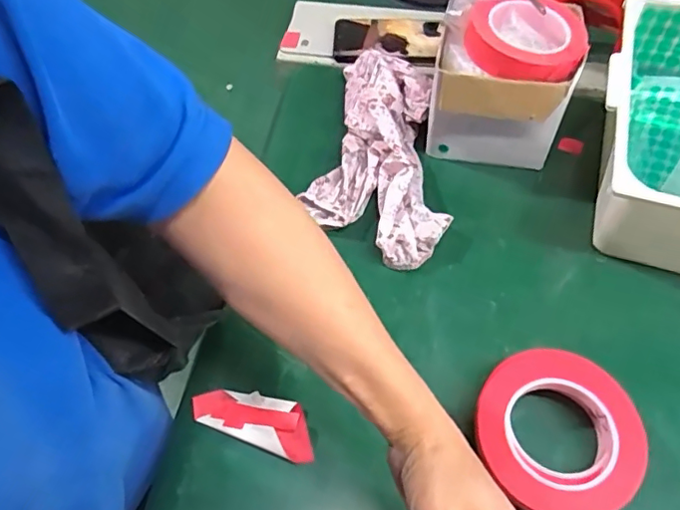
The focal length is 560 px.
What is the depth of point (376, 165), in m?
0.580
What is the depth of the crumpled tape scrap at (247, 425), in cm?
46.9
